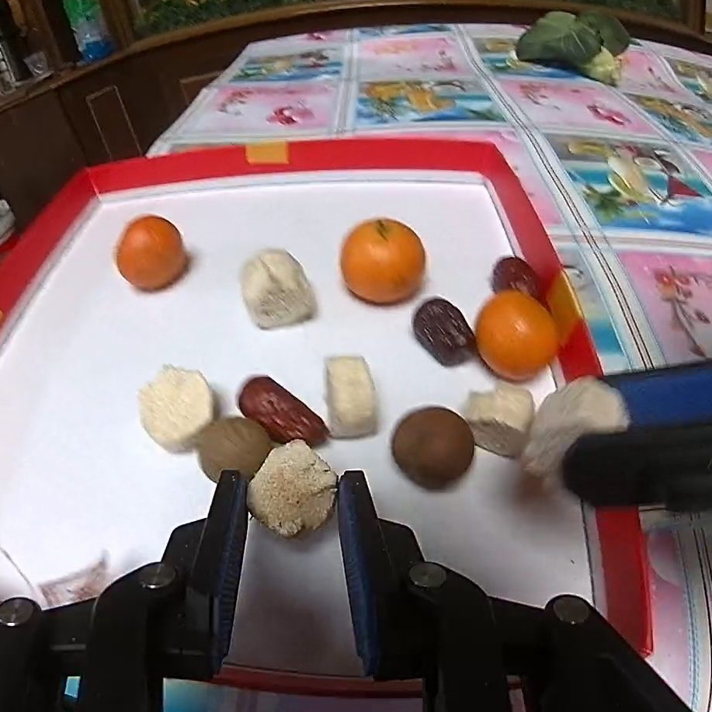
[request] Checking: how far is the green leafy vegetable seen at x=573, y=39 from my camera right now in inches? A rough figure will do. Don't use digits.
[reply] Fourteen inches
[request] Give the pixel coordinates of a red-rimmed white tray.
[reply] x=297, y=154
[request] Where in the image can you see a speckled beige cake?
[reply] x=292, y=491
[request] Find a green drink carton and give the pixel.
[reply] No green drink carton visible
